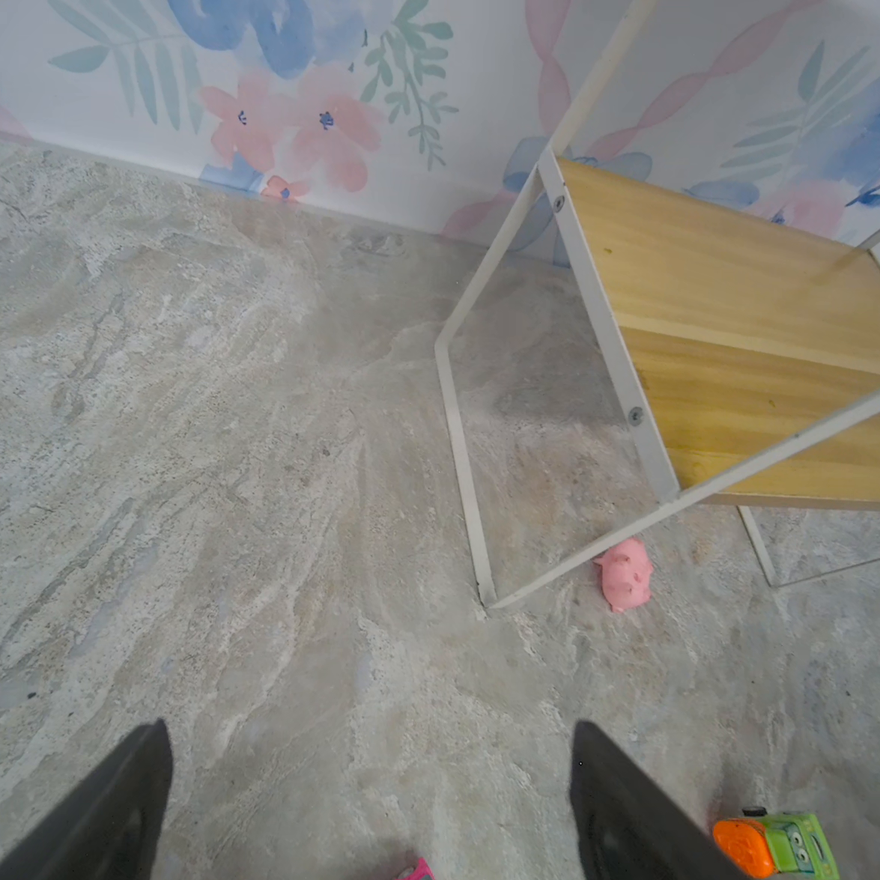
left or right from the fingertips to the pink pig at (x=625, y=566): right
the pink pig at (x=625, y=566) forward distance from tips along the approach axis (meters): 0.22
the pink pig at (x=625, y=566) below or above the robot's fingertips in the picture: above
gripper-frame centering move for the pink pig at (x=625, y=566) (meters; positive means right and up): 0.18, -0.13
